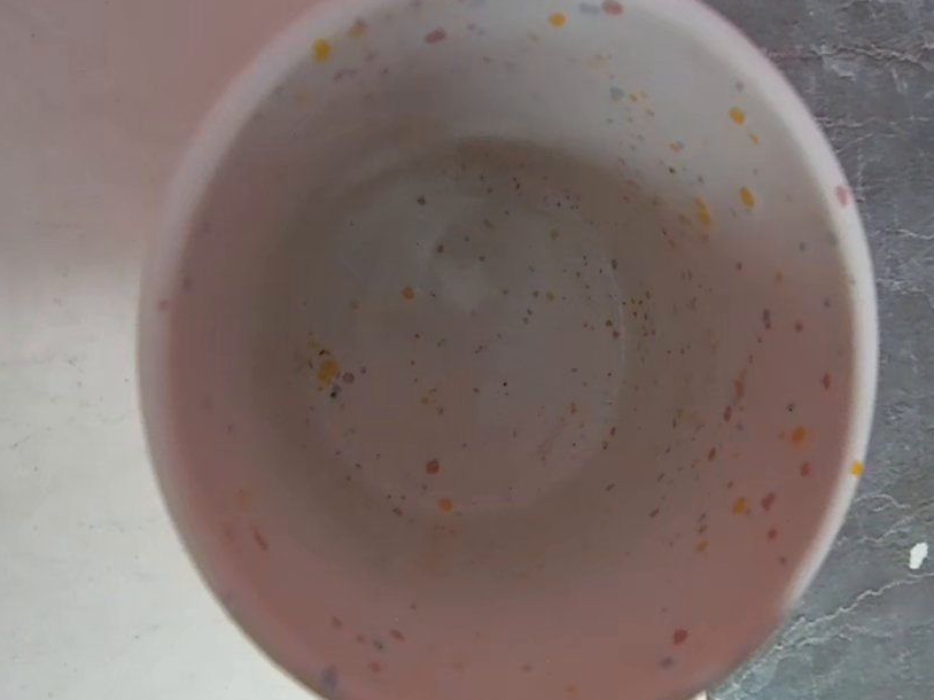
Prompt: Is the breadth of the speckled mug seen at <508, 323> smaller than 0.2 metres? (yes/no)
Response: Yes

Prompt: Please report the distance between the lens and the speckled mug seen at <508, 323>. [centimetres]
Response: 18.1 centimetres

